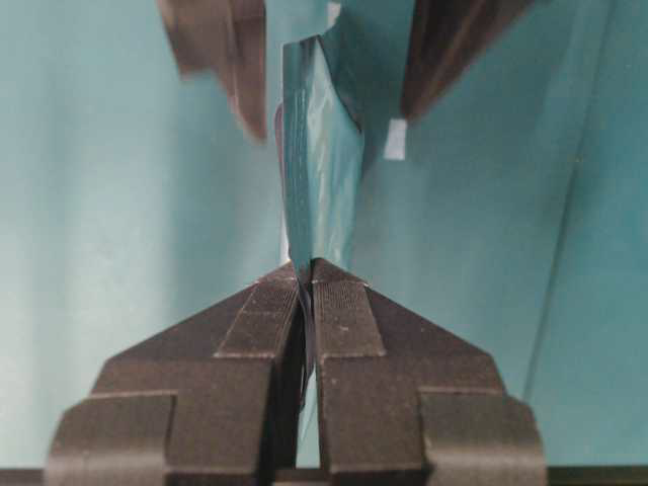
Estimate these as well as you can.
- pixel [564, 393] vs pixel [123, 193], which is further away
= pixel [564, 393]
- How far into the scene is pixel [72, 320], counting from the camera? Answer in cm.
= 32.3
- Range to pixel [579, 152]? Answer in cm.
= 31.1
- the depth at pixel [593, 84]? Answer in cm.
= 29.9
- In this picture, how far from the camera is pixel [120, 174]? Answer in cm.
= 29.7
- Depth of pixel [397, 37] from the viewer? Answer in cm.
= 28.4
